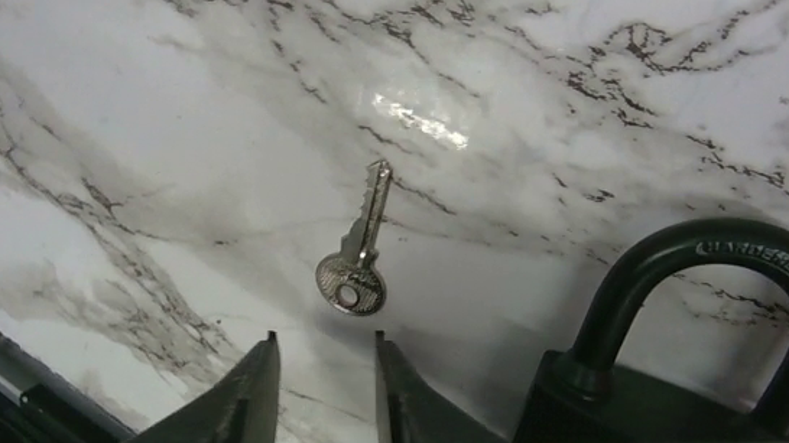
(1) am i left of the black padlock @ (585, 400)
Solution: Yep.
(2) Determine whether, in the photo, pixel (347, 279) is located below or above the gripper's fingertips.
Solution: Above.
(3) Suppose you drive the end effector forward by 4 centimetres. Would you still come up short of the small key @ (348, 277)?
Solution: Nope.
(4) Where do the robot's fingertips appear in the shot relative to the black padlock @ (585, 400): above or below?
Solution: Above.
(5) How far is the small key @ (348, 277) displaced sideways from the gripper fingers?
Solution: Right 0.6 centimetres.
